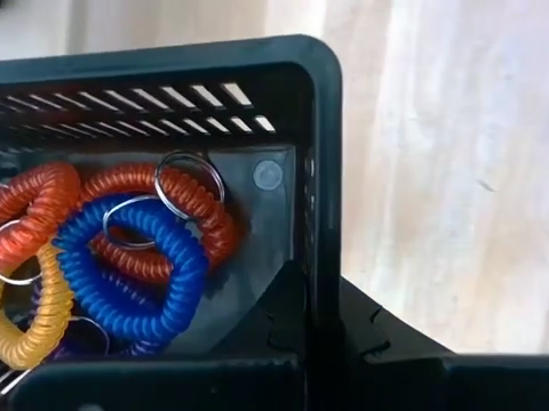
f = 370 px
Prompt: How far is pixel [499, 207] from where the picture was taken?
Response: ~26 cm

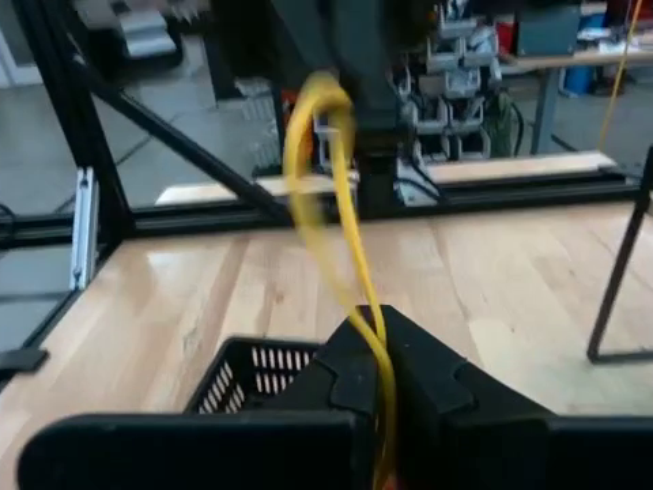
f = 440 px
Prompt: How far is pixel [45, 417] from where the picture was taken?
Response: ~36 cm

